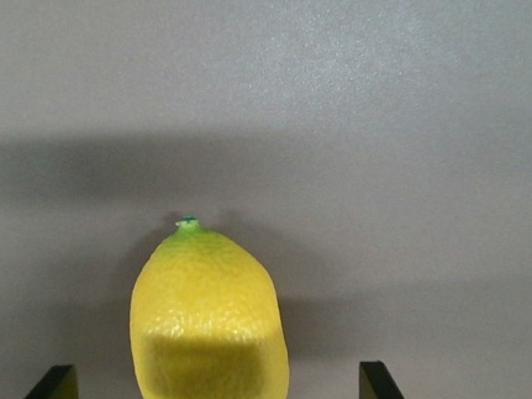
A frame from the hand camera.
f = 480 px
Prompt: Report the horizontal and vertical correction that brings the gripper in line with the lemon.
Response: left 4 millimetres, up 7 millimetres

